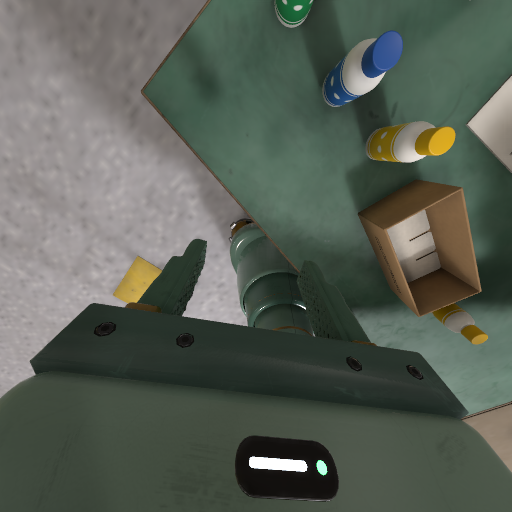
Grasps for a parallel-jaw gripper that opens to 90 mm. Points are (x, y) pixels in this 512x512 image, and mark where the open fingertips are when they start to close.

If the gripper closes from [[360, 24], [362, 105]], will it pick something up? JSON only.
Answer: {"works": true}

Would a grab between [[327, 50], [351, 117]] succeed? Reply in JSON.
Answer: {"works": false, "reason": "slips"}

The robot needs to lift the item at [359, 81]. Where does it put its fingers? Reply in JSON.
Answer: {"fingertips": [[352, 31], [374, 101]]}

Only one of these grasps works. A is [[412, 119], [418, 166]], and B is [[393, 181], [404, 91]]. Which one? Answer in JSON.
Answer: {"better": "A", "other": "slips"}

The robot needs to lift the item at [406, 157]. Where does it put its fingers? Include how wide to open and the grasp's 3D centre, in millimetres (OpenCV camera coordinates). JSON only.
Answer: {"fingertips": [[405, 172], [423, 108]], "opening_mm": 58, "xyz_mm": [163, -117, 208]}

